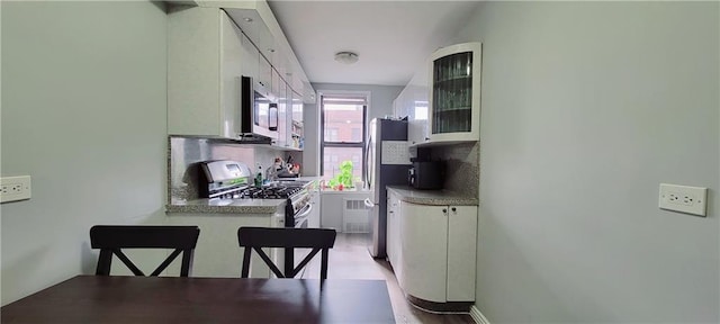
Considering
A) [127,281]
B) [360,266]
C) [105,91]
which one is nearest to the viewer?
[127,281]

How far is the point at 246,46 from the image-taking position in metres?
2.33

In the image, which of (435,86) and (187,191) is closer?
(187,191)

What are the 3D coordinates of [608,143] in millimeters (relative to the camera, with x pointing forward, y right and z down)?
(1182, 942, -71)

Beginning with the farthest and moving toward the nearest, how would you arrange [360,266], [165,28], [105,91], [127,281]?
[360,266] → [165,28] → [105,91] → [127,281]

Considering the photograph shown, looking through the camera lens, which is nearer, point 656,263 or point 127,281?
point 656,263

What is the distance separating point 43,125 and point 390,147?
2.89 meters

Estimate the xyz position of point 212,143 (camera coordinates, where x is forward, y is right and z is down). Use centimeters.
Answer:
(263, -125, -16)

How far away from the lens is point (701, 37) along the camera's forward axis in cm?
88

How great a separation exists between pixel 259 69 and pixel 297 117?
1.81 metres

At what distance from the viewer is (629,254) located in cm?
110

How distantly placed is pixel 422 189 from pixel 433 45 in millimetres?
1477

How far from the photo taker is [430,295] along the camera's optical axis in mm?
2432

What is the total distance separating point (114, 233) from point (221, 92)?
98 centimetres

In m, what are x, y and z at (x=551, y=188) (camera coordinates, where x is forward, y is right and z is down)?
(1.52, 0.94, 0.13)

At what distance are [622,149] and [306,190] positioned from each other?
2656 millimetres

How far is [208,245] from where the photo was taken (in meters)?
1.99

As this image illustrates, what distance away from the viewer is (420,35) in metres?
2.93

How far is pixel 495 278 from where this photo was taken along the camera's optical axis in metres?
2.09

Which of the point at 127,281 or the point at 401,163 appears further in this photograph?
the point at 401,163

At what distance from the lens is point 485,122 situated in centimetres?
228

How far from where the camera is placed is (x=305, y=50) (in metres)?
3.39

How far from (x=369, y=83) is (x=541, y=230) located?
384 centimetres
